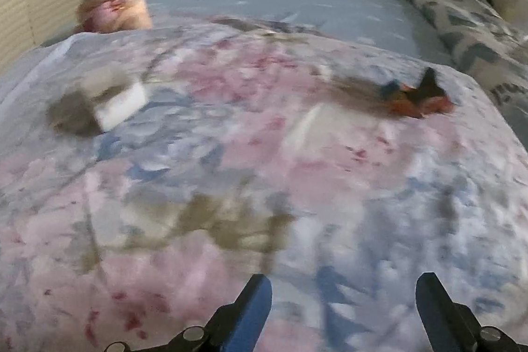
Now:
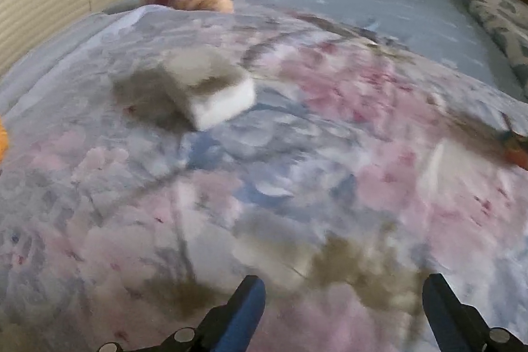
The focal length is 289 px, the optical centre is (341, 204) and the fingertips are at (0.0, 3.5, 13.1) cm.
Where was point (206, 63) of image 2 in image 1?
[109, 76]
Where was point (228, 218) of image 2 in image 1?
[121, 193]
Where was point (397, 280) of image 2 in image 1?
[250, 224]
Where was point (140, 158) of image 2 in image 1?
[64, 162]
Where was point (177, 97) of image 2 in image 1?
[90, 108]
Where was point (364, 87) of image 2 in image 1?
[249, 71]
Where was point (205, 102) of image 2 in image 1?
[104, 108]
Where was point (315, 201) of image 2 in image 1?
[187, 169]
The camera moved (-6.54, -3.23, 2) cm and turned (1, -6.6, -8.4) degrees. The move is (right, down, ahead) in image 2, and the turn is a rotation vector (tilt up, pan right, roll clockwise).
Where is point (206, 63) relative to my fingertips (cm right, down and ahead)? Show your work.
Match in image 1: (109, 76)
Lens distortion: too large to triangulate
Estimated depth ≈ 17.8 cm
Right of the camera ≈ -9.9 cm
Down from the camera ≈ -10.4 cm
Offset = (right, down, depth) − fingertips = (-9.9, -10.4, 17.8) − (0.0, 3.5, 13.1) = (-9.9, -13.9, 4.7) cm
Between the fingers? no
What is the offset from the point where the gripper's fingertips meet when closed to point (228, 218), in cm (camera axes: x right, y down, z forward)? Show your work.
Match in image 1: (121, 193)
Lens distortion: too large to triangulate
Estimated depth ≈ 14.7 cm
Right of the camera ≈ -6.0 cm
Down from the camera ≈ 0.8 cm
Offset = (right, down, depth) − fingertips = (-6.0, 0.8, 14.7) − (0.0, 3.5, 13.1) = (-6.0, -2.7, 1.6) cm
Between the fingers? no
